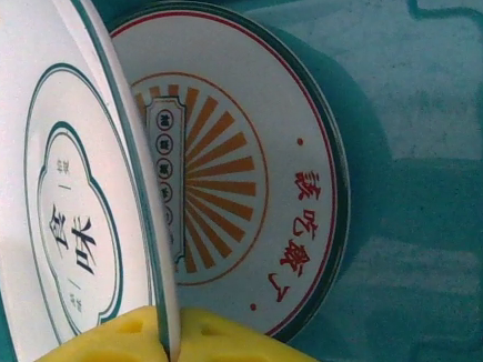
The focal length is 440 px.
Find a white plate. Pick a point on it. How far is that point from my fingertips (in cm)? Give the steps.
Where the fingertips would meet: pixel (180, 330), depth ≈ 9.3 cm
White plate: pixel (247, 149), depth ≈ 19.9 cm
Forward = object depth - fingertip depth = 19.9 - 9.3 = 10.6 cm
Right of the fingertips ≈ 3.1 cm
Down from the fingertips ≈ -4.3 cm
Distance = √(forward² + right² + down²) = √(10.6² + 3.1² + (-4.3)²) = 11.9 cm
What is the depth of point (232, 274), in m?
0.21
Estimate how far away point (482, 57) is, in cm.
16.6
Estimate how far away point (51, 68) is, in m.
0.14
